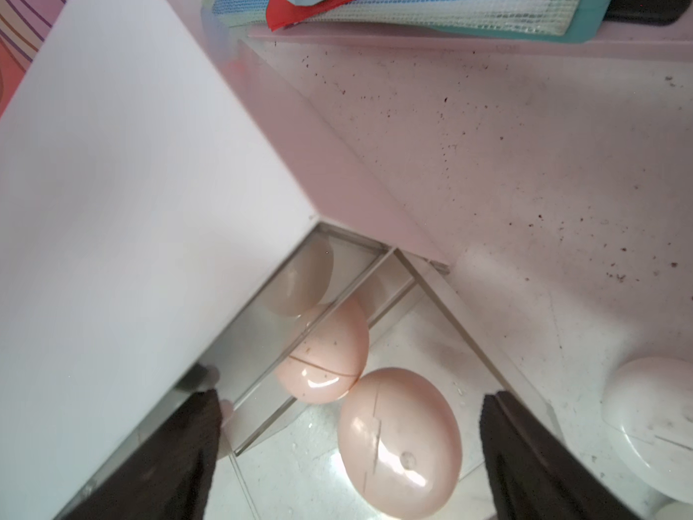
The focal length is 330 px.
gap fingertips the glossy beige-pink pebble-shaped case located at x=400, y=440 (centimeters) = 4
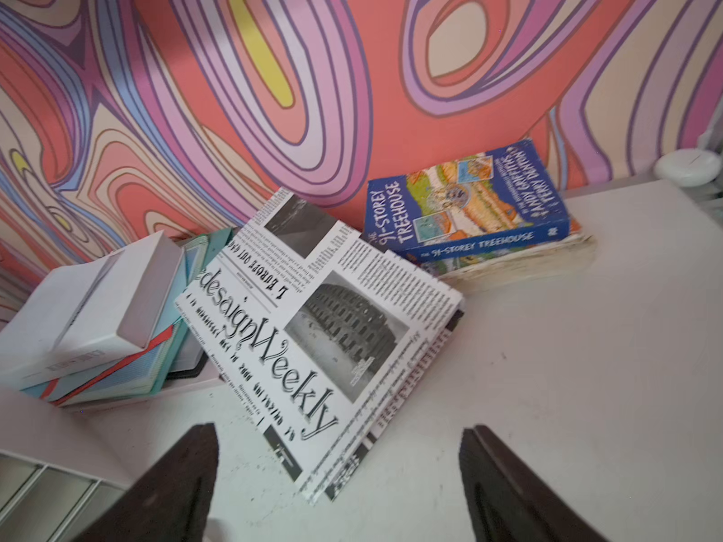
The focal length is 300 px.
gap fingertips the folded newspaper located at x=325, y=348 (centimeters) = 17
